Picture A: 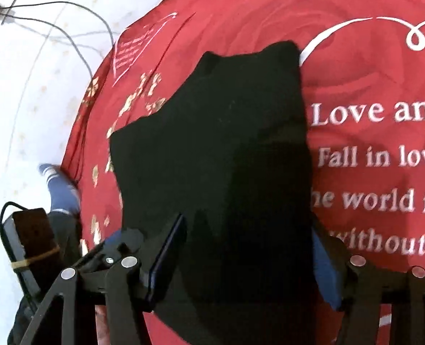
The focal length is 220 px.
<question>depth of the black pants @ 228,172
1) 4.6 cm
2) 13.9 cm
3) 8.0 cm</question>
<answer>2</answer>
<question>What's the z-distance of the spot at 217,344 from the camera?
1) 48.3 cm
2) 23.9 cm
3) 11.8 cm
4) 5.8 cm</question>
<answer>3</answer>
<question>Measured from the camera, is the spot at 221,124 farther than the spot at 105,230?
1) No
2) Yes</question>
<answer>1</answer>
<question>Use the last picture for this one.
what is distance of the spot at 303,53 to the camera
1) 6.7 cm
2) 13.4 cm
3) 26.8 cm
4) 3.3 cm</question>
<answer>2</answer>
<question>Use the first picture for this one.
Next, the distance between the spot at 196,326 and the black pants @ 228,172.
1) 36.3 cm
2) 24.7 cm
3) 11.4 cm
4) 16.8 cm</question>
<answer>3</answer>
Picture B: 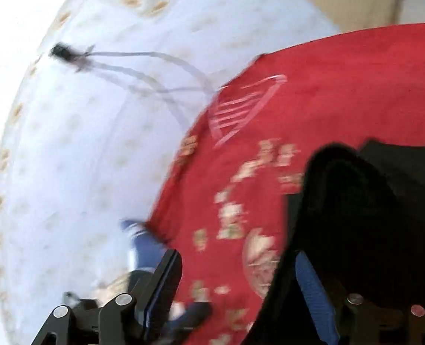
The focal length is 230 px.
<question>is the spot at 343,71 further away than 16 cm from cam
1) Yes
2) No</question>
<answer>1</answer>
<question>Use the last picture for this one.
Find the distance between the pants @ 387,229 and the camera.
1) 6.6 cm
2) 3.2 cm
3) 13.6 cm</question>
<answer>3</answer>
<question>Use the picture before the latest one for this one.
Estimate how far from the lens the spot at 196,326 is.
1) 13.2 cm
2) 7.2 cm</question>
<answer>1</answer>
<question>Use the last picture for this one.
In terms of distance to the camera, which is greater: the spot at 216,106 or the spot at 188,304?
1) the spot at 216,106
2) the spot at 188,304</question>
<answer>1</answer>
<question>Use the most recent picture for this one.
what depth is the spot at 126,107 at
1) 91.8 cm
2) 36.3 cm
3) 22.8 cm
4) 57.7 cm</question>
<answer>4</answer>
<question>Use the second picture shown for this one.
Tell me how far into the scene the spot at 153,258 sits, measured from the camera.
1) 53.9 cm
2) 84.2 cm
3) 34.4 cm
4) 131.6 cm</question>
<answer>1</answer>
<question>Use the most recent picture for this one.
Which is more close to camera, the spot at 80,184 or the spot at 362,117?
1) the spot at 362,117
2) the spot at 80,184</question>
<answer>1</answer>
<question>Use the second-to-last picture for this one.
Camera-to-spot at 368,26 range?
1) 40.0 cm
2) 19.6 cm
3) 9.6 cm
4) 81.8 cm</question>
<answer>3</answer>
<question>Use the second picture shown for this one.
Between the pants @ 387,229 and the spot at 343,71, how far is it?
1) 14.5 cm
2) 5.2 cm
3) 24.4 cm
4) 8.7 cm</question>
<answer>3</answer>
